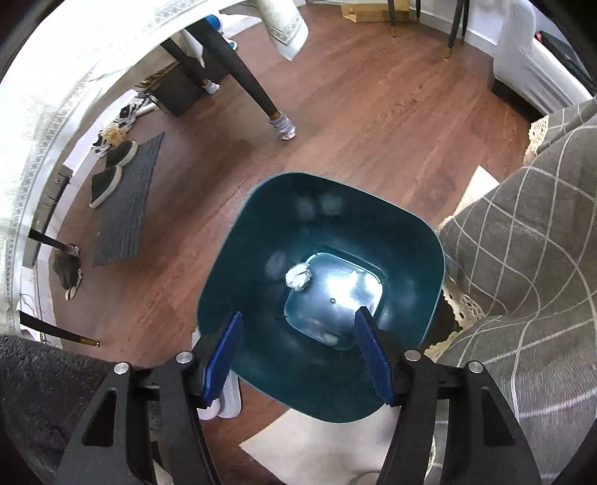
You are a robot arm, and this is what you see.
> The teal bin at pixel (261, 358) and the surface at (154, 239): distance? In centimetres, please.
57.7 cm
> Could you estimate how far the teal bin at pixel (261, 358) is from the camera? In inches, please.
11.1 in
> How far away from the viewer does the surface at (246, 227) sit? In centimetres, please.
26.0 cm
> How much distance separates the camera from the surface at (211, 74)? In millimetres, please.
713 mm
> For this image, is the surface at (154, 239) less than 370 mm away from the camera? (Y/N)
N
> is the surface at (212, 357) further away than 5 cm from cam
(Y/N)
Y
